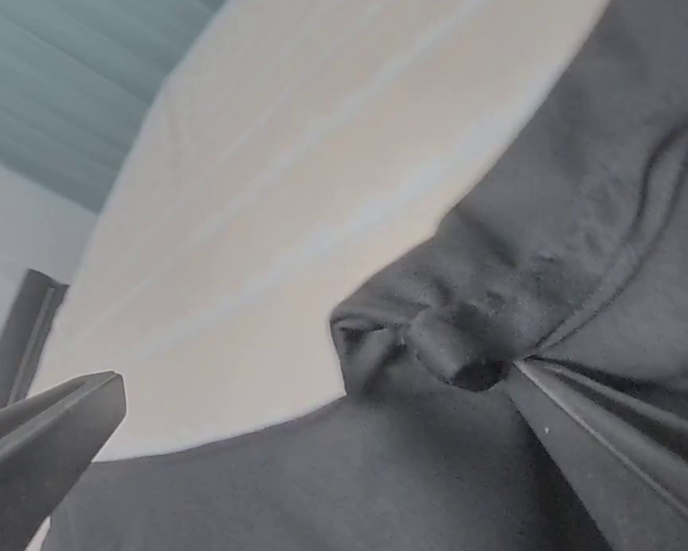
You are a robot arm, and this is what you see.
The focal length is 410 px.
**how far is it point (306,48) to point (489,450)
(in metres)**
about 0.300 m

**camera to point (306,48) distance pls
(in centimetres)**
about 29.0 cm

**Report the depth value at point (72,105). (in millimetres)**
about 1449 mm

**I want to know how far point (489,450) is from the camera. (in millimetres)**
about 88 mm

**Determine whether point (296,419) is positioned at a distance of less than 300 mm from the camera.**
yes

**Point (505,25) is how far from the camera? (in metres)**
about 0.132 m

